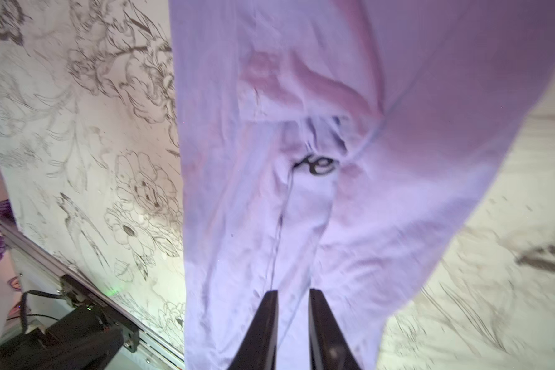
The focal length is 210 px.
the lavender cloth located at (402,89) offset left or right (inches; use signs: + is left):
-2.8
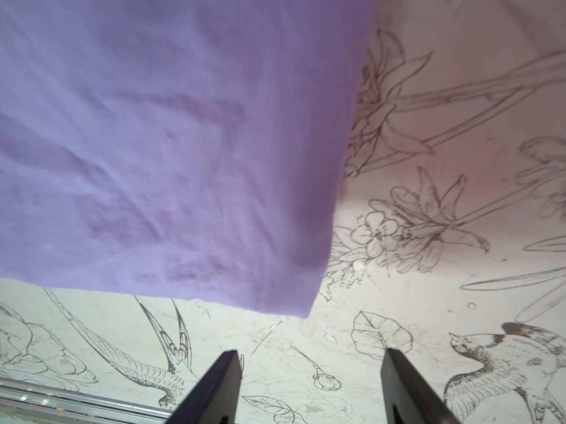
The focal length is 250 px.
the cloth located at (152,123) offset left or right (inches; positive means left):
2.0
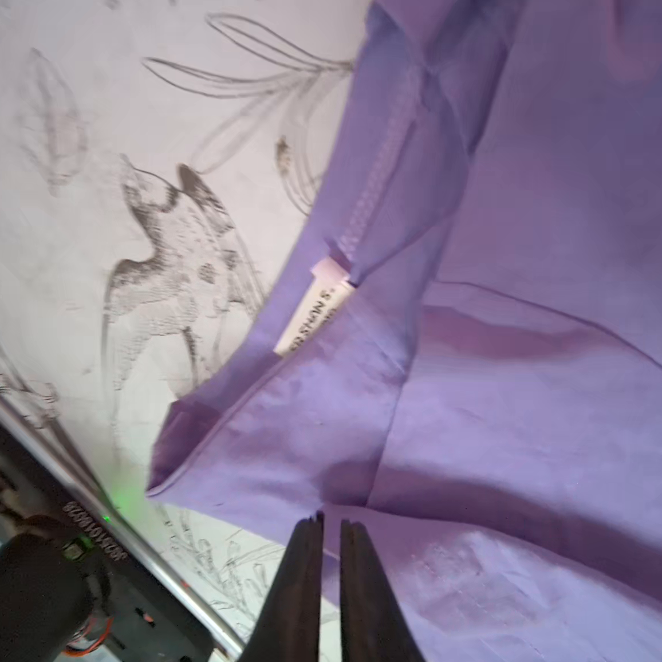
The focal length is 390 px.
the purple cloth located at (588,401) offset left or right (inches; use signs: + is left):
-3.3
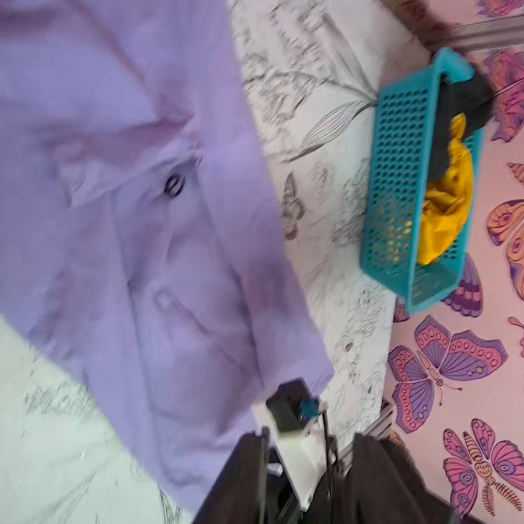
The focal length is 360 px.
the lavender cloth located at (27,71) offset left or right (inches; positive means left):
7.0
